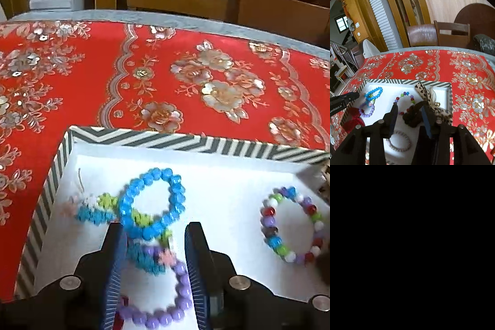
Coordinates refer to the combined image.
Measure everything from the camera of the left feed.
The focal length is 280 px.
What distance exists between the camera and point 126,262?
0.615ft

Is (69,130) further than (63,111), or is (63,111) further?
(63,111)

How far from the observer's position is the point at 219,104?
0.31m

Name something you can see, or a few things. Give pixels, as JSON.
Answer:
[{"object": "bright blue beaded bracelet", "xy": [152, 197]}, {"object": "pale purple beaded bracelet", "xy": [156, 307]}]

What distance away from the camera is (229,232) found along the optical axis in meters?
0.21

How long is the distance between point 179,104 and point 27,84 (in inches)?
7.53

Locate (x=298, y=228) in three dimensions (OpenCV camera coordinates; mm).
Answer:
(117, 56, 219)

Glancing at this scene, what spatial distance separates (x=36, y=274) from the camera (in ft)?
0.51

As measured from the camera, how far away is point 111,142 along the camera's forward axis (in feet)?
0.75

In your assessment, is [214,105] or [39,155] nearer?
[39,155]

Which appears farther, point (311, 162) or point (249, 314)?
point (311, 162)

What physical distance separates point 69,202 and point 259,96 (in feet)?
0.87

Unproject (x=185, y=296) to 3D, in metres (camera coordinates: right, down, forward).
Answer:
(0.014, 0.091, 0.175)

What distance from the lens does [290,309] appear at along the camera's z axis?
65 mm

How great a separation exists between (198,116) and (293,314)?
25.2cm

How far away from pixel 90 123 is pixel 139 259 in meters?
0.15

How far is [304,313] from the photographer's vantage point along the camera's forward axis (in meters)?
0.06

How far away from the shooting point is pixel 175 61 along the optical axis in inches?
14.32
